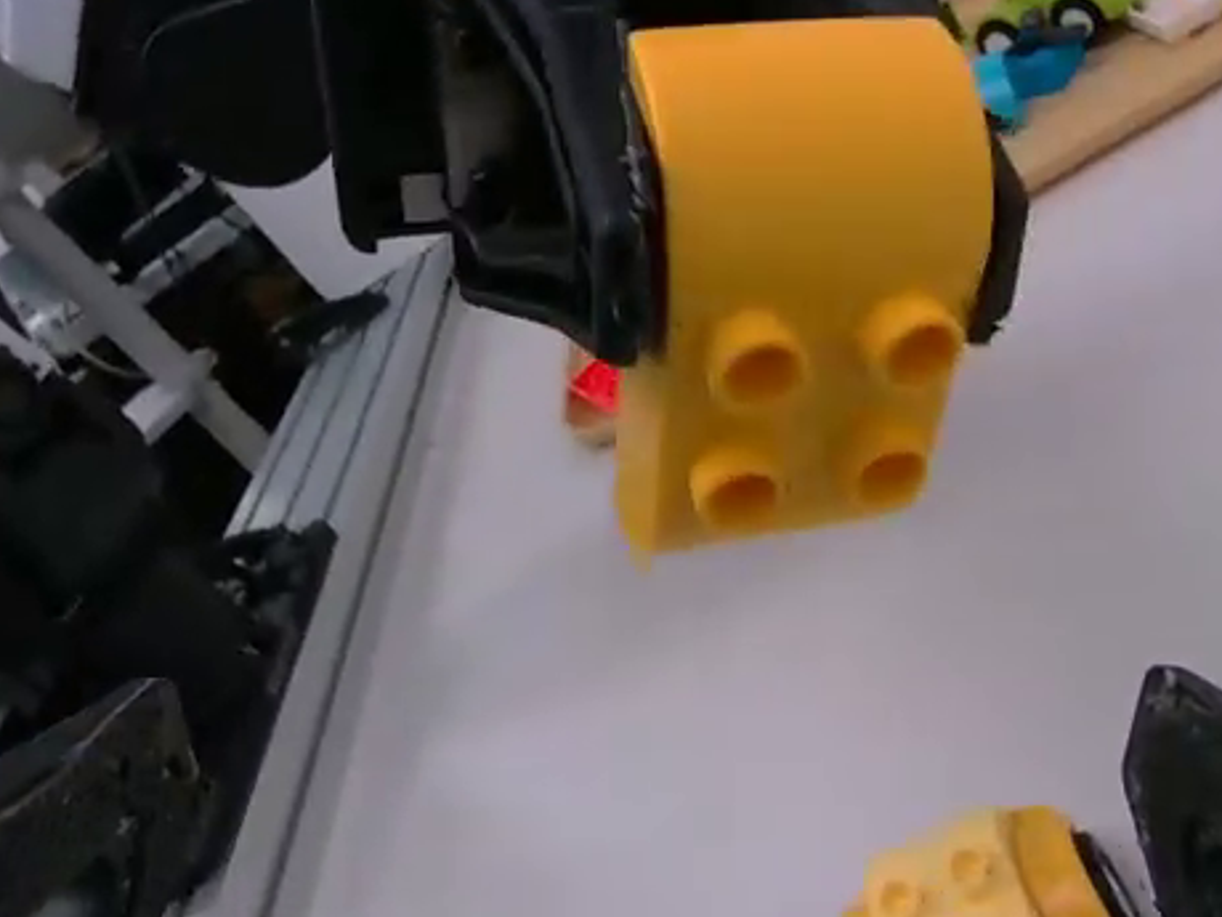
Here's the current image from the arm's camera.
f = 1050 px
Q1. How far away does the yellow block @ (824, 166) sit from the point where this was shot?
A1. 9.2 cm

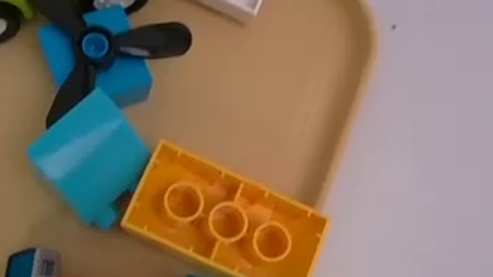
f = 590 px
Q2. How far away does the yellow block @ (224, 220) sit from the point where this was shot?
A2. 19.9 cm

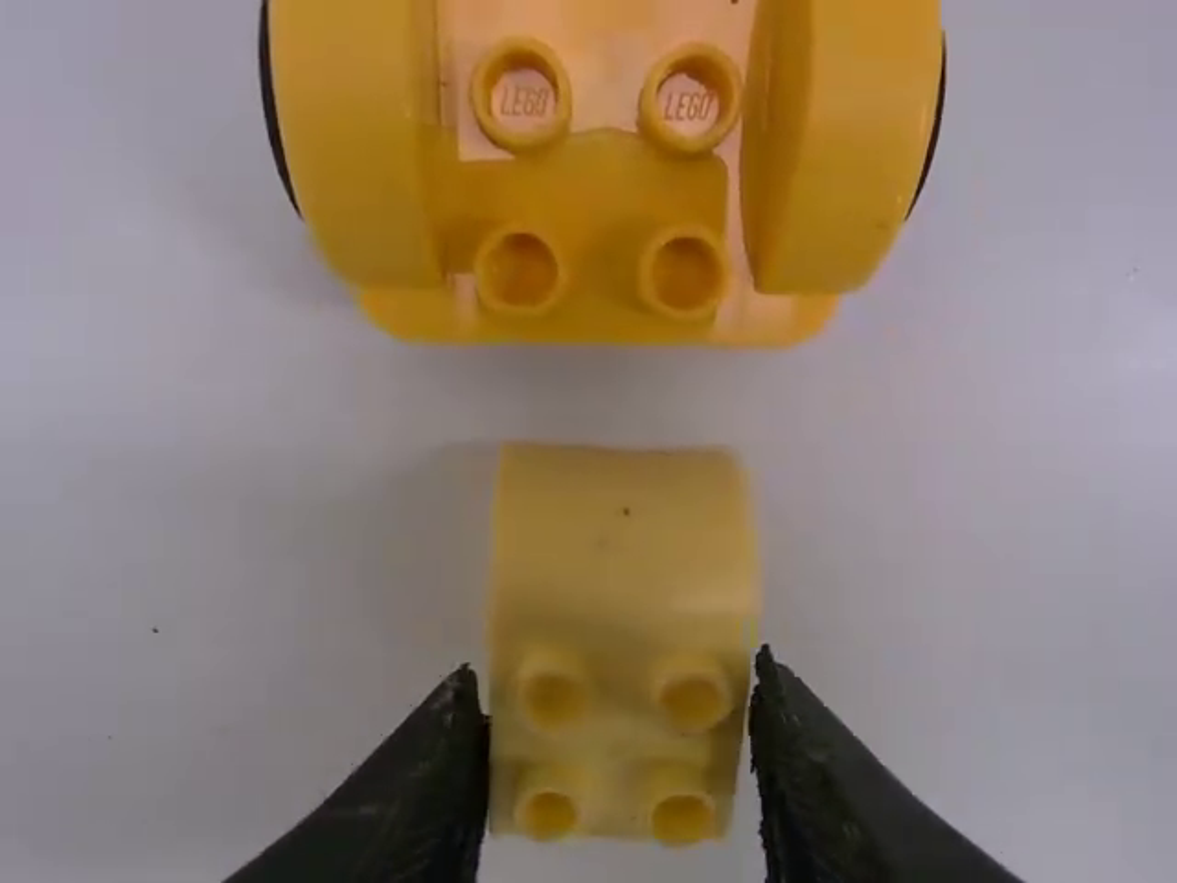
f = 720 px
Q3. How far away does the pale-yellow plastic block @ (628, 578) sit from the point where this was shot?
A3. 8.1 cm

